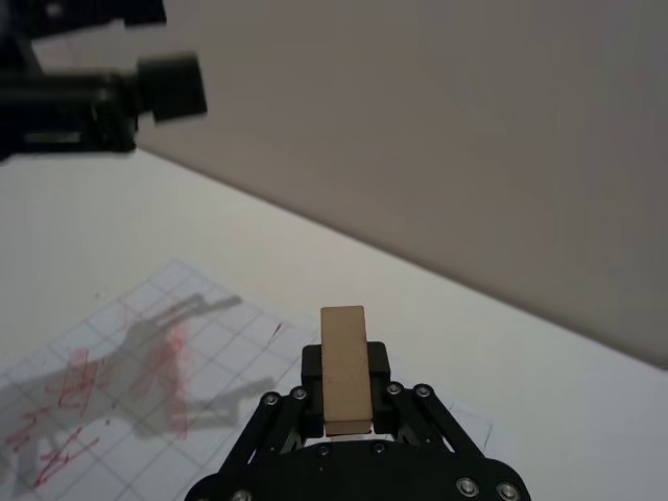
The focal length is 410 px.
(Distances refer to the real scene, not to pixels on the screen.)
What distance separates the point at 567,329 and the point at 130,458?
1.059ft

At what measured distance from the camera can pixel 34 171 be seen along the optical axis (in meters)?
0.448

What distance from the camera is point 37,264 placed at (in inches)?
13.82

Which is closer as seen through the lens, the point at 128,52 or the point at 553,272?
the point at 553,272

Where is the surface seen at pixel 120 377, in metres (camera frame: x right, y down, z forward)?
(-0.145, 0.085, 0.274)

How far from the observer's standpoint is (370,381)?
15.0cm

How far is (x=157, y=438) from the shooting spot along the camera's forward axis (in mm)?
243

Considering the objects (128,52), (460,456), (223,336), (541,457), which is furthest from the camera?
(128,52)

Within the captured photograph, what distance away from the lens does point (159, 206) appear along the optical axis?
1.345 feet

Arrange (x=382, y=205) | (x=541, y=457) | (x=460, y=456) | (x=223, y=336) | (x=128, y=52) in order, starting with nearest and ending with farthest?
(x=460, y=456) → (x=541, y=457) → (x=223, y=336) → (x=382, y=205) → (x=128, y=52)

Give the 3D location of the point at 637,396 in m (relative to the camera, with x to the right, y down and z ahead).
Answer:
(0.204, 0.099, 0.275)

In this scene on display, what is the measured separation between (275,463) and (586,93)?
0.256m

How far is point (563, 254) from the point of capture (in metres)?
0.296

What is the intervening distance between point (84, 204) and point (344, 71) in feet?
0.955

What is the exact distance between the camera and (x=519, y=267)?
0.322 metres

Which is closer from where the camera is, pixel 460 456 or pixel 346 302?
pixel 460 456

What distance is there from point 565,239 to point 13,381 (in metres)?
0.392

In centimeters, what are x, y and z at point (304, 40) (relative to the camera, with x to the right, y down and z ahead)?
(-2.6, -17.0, 32.8)

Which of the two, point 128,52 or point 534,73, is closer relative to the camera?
point 534,73

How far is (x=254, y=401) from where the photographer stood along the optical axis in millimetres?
260

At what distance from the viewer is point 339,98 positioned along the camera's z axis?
338 mm

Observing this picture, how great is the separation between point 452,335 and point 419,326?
2.5 cm

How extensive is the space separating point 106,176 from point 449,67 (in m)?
0.370
